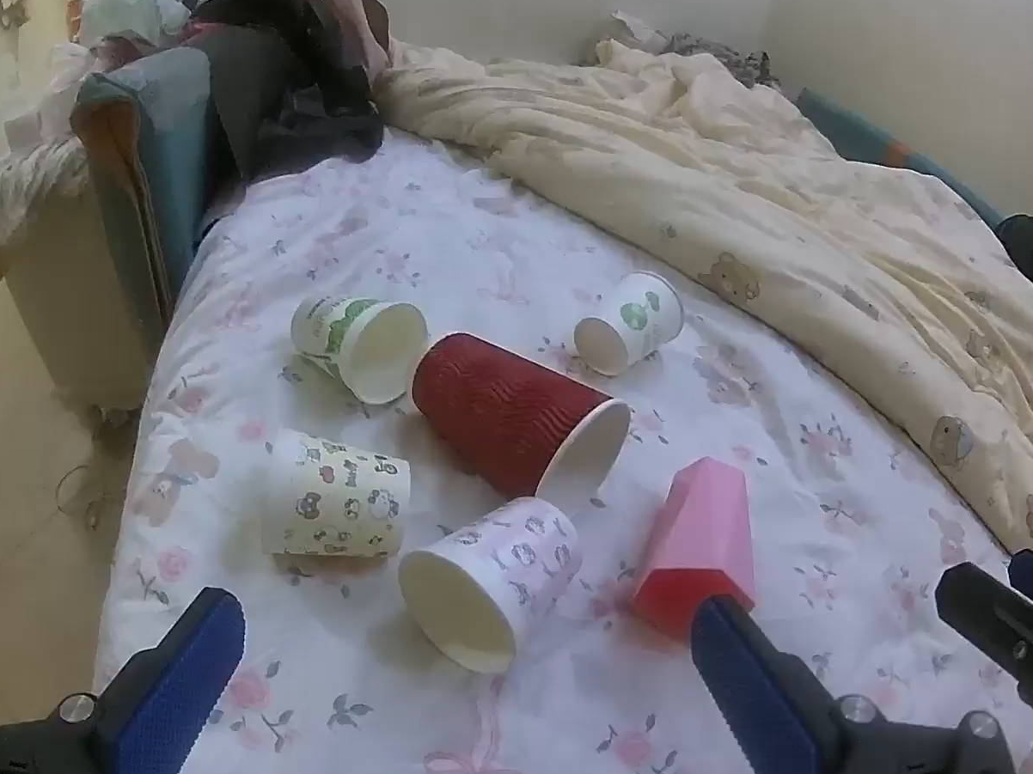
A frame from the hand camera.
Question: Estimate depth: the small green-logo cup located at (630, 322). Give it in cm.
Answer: The depth is 38.9 cm.

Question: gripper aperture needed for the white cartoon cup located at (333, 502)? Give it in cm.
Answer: I'd put it at 7.1 cm.

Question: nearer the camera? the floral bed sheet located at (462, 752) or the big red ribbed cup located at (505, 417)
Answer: The floral bed sheet is closer to the camera.

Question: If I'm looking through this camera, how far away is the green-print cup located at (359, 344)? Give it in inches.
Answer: 13.0 in from the camera.

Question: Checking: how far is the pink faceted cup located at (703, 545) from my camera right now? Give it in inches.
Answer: Maybe 9.8 in.

